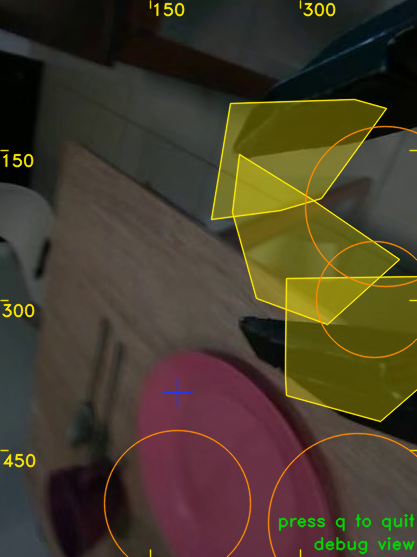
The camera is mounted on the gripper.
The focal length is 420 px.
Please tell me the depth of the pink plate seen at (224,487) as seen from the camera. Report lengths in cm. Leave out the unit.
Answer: 34.5
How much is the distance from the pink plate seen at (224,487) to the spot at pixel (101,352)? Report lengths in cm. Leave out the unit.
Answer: 21.0
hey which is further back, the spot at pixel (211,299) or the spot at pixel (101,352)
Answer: spot at pixel (101,352)
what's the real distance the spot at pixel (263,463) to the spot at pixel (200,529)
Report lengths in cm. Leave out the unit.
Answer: 11.5
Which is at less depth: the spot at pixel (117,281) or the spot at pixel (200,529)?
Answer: spot at pixel (200,529)
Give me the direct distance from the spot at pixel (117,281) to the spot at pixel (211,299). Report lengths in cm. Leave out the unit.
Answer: 14.5
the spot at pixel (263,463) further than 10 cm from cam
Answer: yep
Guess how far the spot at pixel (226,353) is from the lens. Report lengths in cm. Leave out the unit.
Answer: 33.4
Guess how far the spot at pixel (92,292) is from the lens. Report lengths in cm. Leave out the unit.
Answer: 49.0
